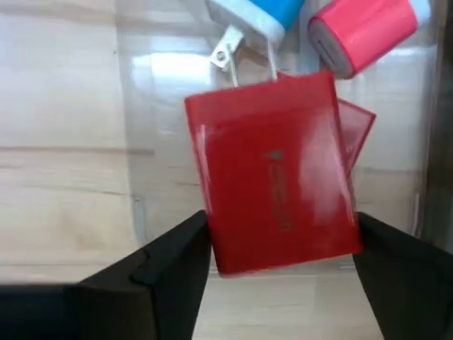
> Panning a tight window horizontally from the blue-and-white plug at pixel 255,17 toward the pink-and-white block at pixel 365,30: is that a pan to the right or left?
right
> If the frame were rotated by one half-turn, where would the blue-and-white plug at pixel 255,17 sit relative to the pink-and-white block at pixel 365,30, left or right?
right
